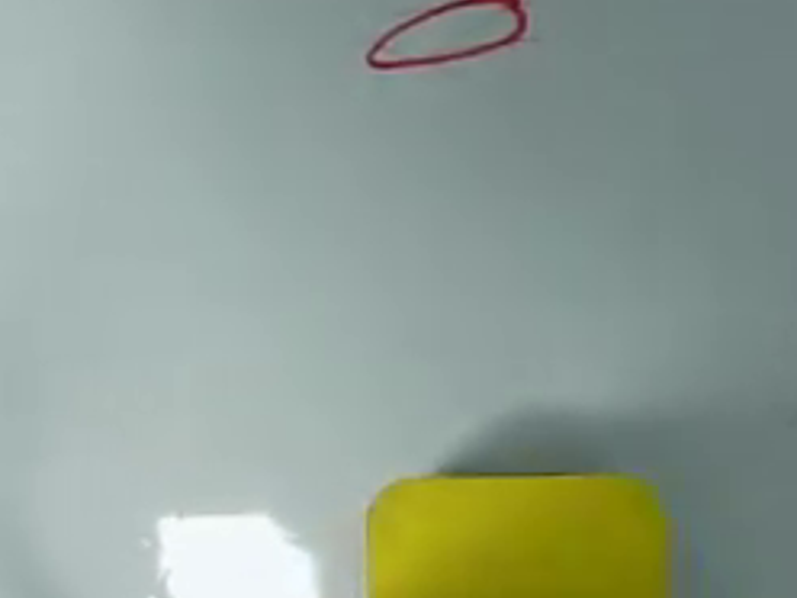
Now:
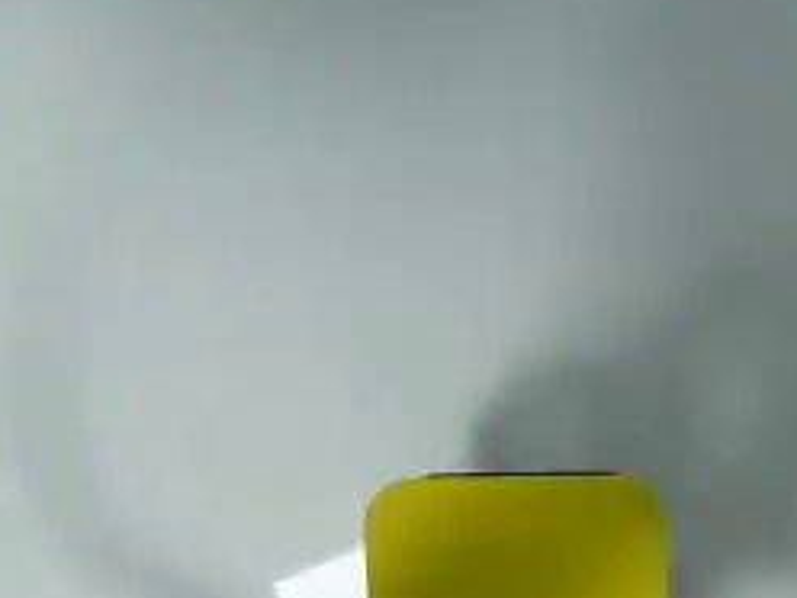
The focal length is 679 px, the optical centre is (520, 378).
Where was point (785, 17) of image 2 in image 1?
[254, 218]
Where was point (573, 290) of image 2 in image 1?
out of view
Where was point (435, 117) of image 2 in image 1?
out of view
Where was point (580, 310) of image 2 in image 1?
out of view
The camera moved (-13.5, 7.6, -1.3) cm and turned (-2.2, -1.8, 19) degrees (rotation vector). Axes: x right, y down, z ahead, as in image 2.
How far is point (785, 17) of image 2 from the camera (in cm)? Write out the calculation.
Same point in image 1: (254, 218)
Lens distortion: too large to triangulate
Depth ≈ 15.3 cm
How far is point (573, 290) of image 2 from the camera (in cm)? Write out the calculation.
Same point in image 1: out of view, so can't triangulate
Depth ≈ 15.8 cm
